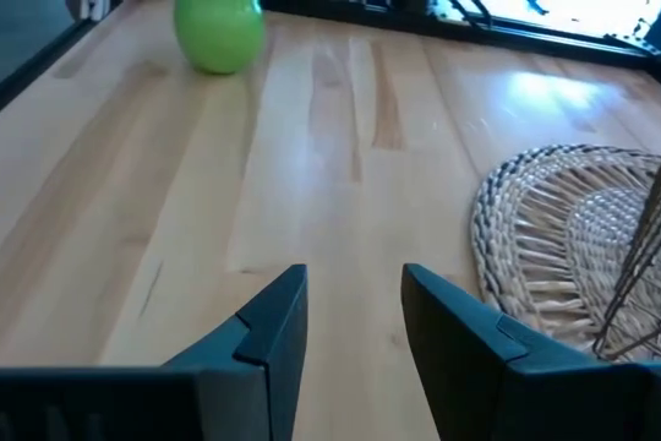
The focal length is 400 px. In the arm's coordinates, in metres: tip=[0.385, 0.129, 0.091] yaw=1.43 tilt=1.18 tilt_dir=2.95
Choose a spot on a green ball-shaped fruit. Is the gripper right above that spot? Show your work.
Green ball-shaped fruit: at (219, 25)
Spot straight below the gripper: (326, 422)
Gap right in the picture: about -0.103 m
Gap up in the picture: about 0.295 m
Picture right, in the arm's axes = (cos(yaw), sin(yaw)) = (cos(1.43), sin(1.43)) = (0.140, 0.990)
Picture up, in the arm's axes = (-sin(yaw), cos(yaw)) = (-0.990, 0.140)
Move = gap right * picture right + gap up * picture up = -0.103 * (0.140, 0.990) + 0.295 * (-0.990, 0.140) = (-0.306, -0.061) m
Goal = tip + move = (0.385, 0.129) + (-0.306, -0.061) = (0.079, 0.068) m
Distance to move = sqrt((-0.306)^2 + (-0.061)^2) = 0.312 m
Lined up (within 0.02 m)? 0.312 >= 0.02, so no
